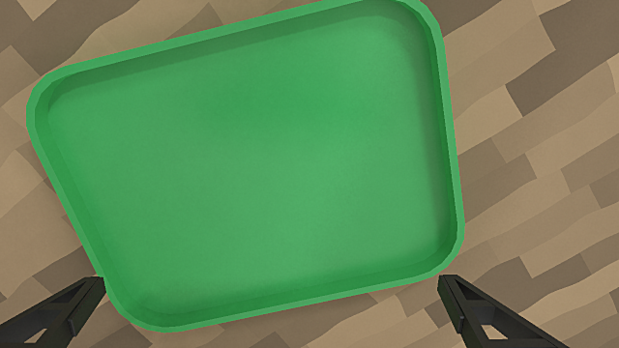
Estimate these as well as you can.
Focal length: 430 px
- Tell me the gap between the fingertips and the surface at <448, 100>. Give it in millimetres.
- Distance is 113mm.
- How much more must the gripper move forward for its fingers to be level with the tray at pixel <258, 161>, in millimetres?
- 87mm or so.
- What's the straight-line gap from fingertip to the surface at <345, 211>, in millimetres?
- My estimate: 94mm.
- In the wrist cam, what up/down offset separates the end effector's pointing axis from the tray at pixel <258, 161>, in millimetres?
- Target offset 6mm up.
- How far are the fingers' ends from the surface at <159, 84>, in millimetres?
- I estimate 111mm.
